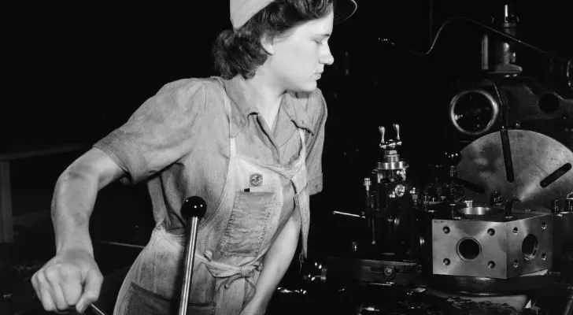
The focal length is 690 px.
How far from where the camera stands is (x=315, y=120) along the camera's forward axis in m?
2.25

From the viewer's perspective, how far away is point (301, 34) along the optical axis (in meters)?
1.92

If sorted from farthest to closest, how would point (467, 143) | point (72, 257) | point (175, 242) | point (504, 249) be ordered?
point (467, 143)
point (504, 249)
point (175, 242)
point (72, 257)

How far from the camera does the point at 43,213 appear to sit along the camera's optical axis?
222 inches

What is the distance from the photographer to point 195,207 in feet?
4.58

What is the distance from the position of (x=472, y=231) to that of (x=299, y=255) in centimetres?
59

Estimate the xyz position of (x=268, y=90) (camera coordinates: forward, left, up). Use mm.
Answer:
(2020, 52, 195)

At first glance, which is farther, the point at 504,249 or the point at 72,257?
the point at 504,249

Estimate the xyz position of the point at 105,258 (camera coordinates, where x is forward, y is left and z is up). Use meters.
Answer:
(3.84, 1.01, -0.57)

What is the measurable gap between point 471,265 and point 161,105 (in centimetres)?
120

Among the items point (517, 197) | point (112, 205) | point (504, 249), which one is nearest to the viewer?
point (504, 249)

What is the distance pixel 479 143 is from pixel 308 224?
3.46 ft

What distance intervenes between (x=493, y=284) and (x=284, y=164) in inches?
33.8

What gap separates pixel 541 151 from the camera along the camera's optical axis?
2734mm

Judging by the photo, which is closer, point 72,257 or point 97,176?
point 72,257

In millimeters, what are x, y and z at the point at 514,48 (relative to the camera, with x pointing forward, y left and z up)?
(3244, -1076, 515)

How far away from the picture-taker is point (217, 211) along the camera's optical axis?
1901mm

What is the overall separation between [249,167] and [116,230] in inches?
101

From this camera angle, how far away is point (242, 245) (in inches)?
77.1

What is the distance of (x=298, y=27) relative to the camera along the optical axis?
191cm

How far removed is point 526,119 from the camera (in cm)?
314

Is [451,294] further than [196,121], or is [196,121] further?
[451,294]

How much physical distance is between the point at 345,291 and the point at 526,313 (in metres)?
0.66
